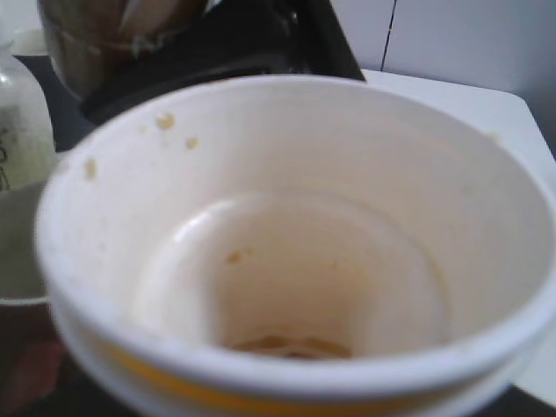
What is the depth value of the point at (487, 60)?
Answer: Roughly 23.3in from the viewpoint.
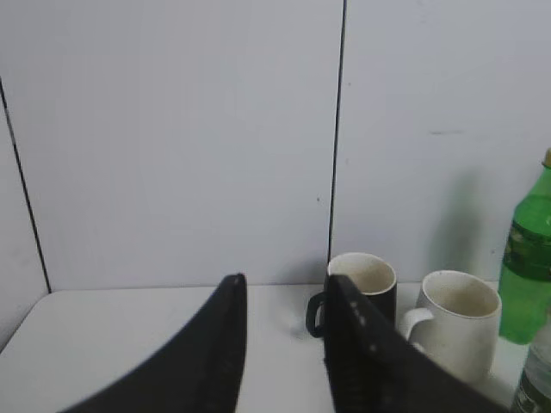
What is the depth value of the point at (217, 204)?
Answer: Roughly 22.3in from the viewpoint.
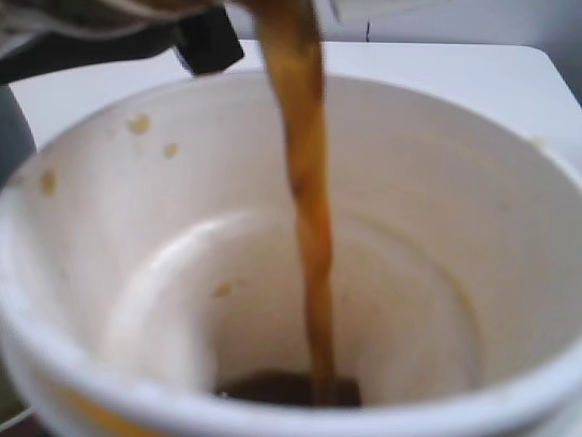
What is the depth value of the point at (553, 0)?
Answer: Roughly 23.0in from the viewpoint.
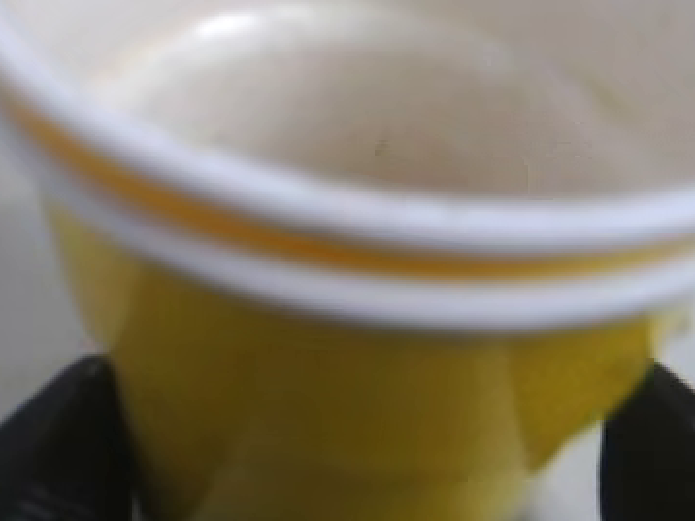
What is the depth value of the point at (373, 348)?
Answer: Roughly 2.7in from the viewpoint.
